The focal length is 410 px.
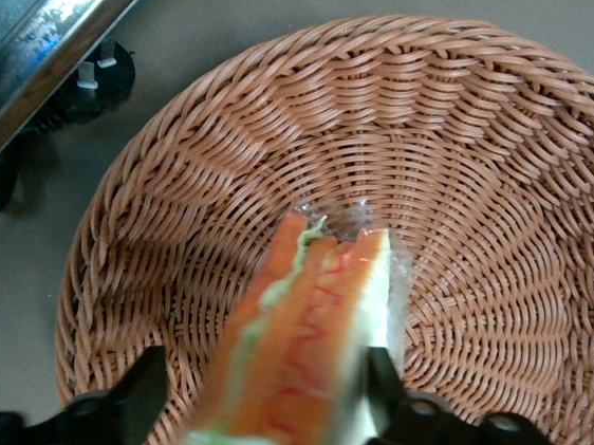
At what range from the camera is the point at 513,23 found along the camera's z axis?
0.739 feet

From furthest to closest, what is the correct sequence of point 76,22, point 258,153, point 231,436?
point 258,153, point 76,22, point 231,436

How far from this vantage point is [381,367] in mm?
135

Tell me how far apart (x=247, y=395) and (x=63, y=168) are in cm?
16.8

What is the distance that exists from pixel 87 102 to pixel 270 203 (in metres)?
0.101

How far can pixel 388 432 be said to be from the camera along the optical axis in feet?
0.332

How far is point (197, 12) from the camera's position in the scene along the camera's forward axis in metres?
0.218

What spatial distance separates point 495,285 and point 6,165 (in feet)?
0.865

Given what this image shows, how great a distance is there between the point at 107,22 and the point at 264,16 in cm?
9.6

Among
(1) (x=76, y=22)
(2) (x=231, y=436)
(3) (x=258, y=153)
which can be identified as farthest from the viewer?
(3) (x=258, y=153)

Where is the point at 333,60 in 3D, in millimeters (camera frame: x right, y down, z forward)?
(15, -68, 174)

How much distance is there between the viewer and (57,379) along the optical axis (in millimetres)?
175

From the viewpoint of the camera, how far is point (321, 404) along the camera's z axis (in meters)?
0.122

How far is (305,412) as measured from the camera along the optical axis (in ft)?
0.389

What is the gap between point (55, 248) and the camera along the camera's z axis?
0.734 feet

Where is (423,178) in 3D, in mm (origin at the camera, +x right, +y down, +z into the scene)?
(65, -23, 210)

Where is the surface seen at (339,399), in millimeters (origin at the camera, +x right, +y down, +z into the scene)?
(13, 55, 126)

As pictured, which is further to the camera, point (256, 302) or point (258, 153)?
point (258, 153)

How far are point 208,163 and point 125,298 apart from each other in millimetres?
73

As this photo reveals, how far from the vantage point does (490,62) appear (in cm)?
17.2

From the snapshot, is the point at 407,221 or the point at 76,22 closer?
the point at 76,22

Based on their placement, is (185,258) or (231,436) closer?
(231,436)
